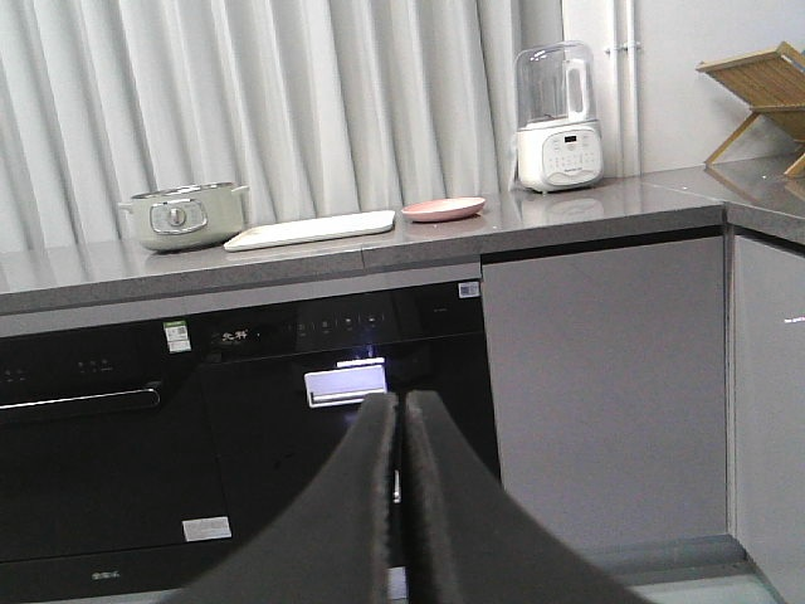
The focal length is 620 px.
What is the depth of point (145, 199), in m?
1.422
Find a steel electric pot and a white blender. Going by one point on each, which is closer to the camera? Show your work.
Steel electric pot: at (189, 217), depth ≈ 142.0 cm
White blender: at (560, 157), depth ≈ 157.8 cm
Comparison: 142.0 < 157.8
Closer to the camera: steel electric pot
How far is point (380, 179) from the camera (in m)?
1.821
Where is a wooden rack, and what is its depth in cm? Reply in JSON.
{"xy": [767, 78], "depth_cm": 144.3}
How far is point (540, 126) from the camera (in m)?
1.595
